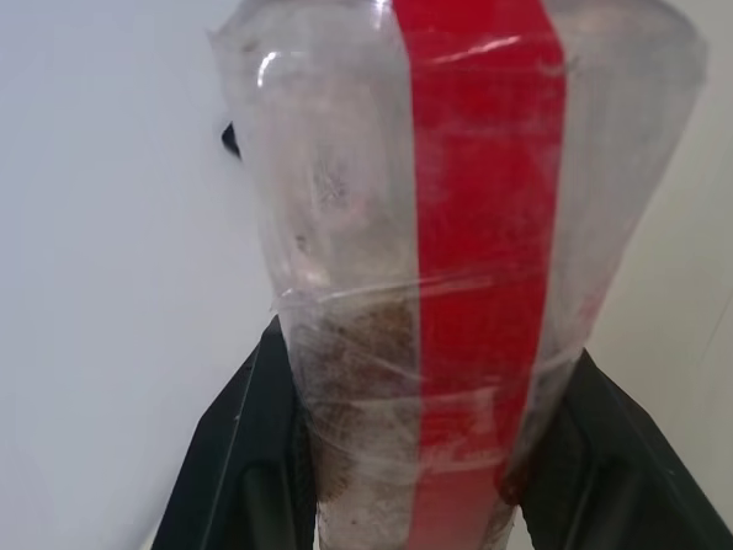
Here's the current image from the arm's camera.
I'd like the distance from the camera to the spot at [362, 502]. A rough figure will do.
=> 7 centimetres
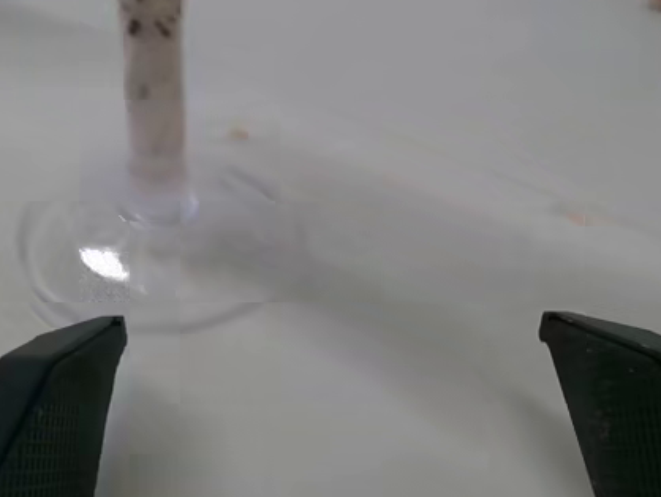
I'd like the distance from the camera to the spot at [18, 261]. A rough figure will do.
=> 14 centimetres
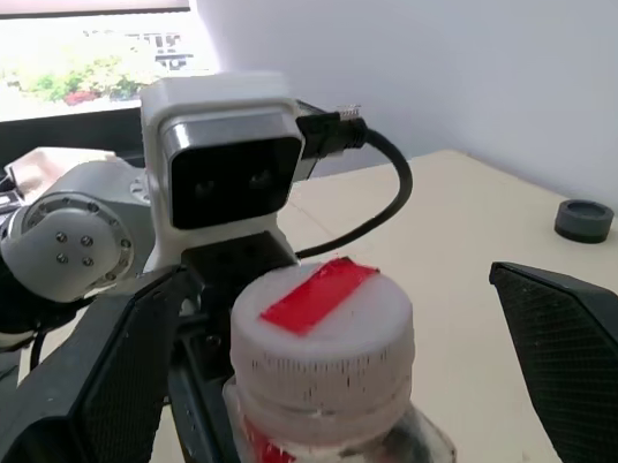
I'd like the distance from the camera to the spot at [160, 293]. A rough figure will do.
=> 8 centimetres
